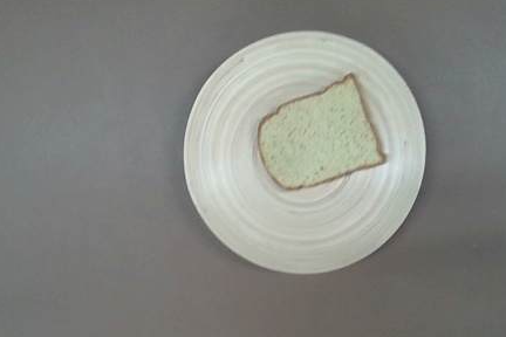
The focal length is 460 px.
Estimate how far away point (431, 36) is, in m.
0.576
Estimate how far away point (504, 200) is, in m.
0.599
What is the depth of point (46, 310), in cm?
65.9
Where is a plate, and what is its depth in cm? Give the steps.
Pixel: (319, 228)
Opposite edges: (304, 32), (304, 273)
Size in the image = 273 - 32 = 241 px
True size ~ 30.5 cm
Depth = focal length * true size / size in the image = 460 * 30.5 / 241 = 58.2 cm
